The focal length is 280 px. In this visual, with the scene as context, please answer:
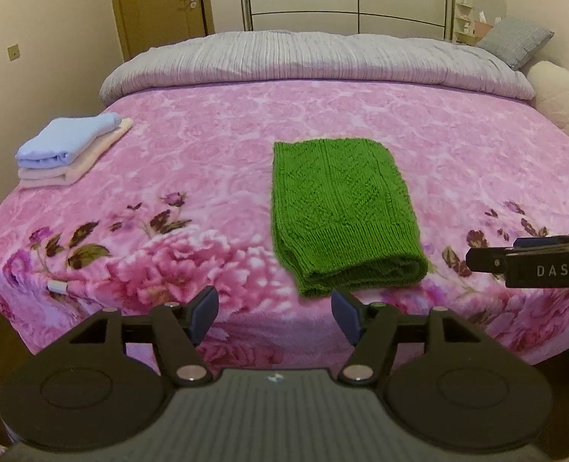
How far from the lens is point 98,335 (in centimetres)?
7.4

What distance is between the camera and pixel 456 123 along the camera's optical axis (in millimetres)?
690

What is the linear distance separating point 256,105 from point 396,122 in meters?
0.41

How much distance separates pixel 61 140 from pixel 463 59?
1.49 metres

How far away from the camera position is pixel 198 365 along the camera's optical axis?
0.06m

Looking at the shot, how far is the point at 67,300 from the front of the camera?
32.4cm

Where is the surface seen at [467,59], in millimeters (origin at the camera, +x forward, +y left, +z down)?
(900, -835, -760)

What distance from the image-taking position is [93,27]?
1.44 m

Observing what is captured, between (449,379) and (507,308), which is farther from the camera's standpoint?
(507,308)

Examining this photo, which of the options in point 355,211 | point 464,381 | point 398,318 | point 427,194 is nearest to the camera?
point 464,381

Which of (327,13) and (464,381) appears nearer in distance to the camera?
(464,381)

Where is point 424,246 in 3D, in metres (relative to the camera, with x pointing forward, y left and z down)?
(0.358, -0.193, 0.022)

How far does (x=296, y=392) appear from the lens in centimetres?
5.5

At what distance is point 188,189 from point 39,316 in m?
0.39

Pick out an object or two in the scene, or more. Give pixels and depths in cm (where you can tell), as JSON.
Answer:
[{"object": "green knitted garment", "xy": [341, 207], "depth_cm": 33.8}, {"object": "grey duvet", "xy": [311, 59], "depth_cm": 91.9}, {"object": "grey pillow", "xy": [516, 41]}, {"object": "wooden door", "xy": [163, 14], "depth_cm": 166.9}, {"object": "pink floral bedspread", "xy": [204, 162], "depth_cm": 54.9}]

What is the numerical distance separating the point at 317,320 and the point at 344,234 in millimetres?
101

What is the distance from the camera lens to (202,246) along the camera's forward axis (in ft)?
1.21

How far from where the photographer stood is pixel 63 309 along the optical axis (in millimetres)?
340
